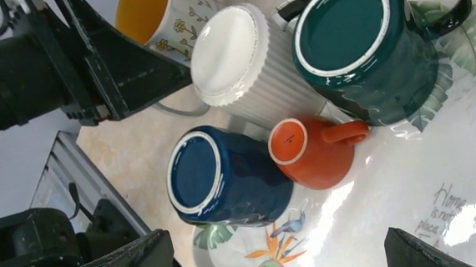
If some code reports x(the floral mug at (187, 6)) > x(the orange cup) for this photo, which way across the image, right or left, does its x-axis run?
left
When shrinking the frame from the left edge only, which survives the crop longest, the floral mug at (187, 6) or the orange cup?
the orange cup
